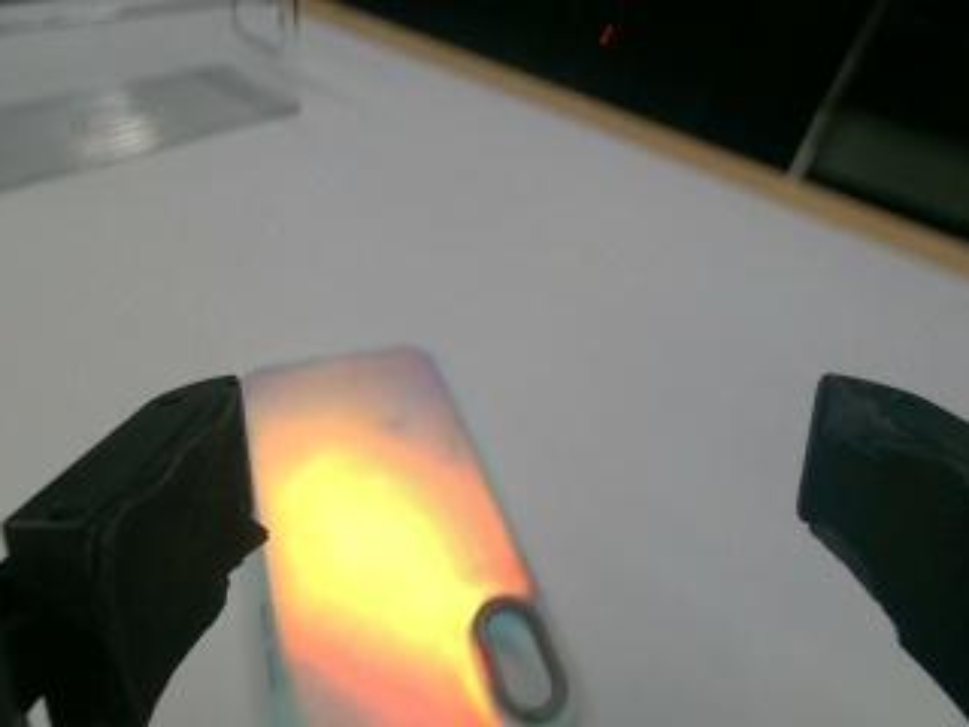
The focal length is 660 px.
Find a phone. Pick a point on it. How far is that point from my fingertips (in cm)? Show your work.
Where the fingertips would meet: at (517, 401), depth ≈ 11.2 cm
Phone: at (410, 643), depth ≈ 17.7 cm
Forward = object depth − fingertip depth = 17.7 − 11.2 = 6.5 cm
Right of the fingertips ≈ -2.4 cm
Down from the fingertips ≈ 6.9 cm
Distance = √(forward² + right² + down²) = √(6.5² + (-2.4)² + 6.9²) = 9.8 cm
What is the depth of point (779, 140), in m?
1.55
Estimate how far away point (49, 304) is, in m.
0.26
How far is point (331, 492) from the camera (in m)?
0.21
